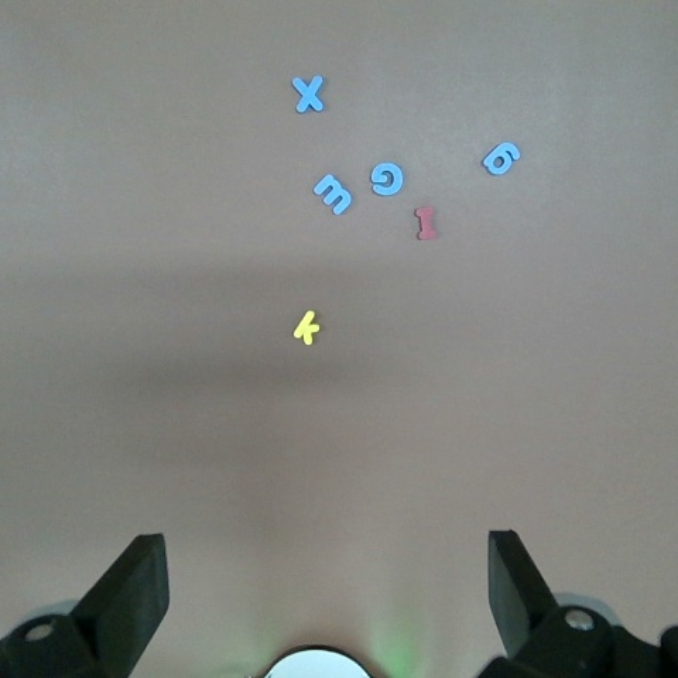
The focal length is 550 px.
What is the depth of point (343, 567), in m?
0.671
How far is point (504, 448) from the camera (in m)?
0.623
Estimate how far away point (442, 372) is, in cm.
59.9
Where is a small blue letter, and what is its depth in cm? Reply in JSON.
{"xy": [507, 154], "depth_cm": 53.7}
